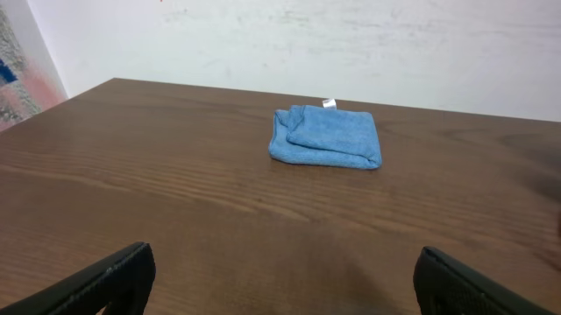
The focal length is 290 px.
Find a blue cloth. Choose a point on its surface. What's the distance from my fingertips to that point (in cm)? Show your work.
Where the fingertips would meet: pixel (279, 258), depth: about 9.5 cm
Blue cloth: pixel (322, 136), depth: about 41.7 cm
Forward = object depth - fingertip depth = 41.7 - 9.5 = 32.2 cm
Right of the fingertips: about 5.8 cm
Down from the fingertips: about -6.5 cm
Straight-line distance = sqrt(forward^2 + right^2 + down^2) = sqrt(32.2^2 + 5.8^2 + (-6.5)^2) = 33.4 cm
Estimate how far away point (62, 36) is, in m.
0.69
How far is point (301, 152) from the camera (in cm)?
40.4
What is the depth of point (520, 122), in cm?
53.3
